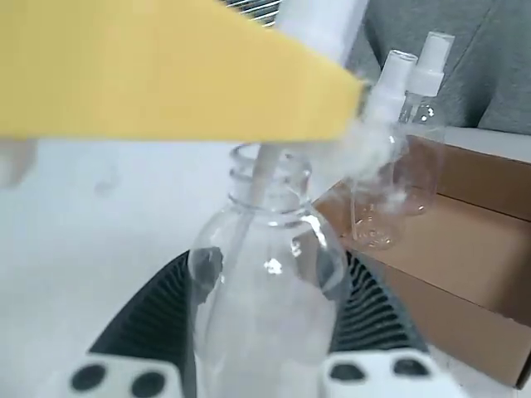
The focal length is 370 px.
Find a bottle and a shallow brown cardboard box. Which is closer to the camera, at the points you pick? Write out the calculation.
Bottle: pixel (268, 294), depth ≈ 10.2 cm
Shallow brown cardboard box: pixel (458, 269), depth ≈ 28.0 cm
Depths: 10.2 < 28.0
Closer to the camera: bottle
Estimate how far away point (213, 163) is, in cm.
46.1
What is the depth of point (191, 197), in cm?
40.4
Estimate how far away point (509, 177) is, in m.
0.299
